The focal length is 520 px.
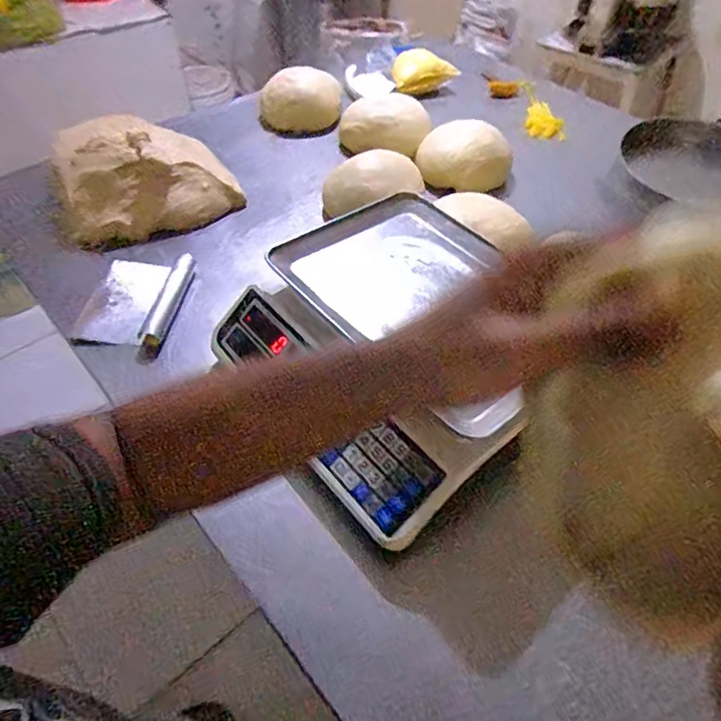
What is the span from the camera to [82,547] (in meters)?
0.28

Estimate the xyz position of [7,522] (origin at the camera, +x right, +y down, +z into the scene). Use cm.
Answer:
(-17.7, 8.1, 26.0)

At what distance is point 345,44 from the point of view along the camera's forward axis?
162.8cm

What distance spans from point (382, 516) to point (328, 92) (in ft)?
2.94

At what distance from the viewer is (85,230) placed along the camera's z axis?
29.33 inches

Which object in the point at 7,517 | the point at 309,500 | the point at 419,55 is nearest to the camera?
the point at 7,517

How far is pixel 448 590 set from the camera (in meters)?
0.46

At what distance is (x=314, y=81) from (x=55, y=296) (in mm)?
627

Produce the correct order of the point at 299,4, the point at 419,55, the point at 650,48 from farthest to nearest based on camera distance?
the point at 299,4
the point at 650,48
the point at 419,55

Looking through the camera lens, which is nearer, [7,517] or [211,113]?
[7,517]

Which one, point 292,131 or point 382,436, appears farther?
point 292,131

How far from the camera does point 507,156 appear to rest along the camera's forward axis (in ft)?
2.93

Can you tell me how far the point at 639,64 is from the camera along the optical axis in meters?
1.61

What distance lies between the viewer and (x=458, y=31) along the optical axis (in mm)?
2079

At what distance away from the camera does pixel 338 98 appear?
108.8cm

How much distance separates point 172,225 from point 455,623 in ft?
2.12

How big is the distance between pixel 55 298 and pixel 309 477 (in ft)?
1.90

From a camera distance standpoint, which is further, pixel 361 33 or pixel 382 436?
pixel 361 33

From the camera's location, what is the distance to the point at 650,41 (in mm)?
1565

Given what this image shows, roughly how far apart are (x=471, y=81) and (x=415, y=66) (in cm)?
25.4

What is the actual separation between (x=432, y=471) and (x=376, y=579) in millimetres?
109

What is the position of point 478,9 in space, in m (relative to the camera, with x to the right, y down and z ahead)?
(0.464, -1.384, 2.049)

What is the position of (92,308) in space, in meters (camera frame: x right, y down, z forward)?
(-0.346, -0.067, 0.673)
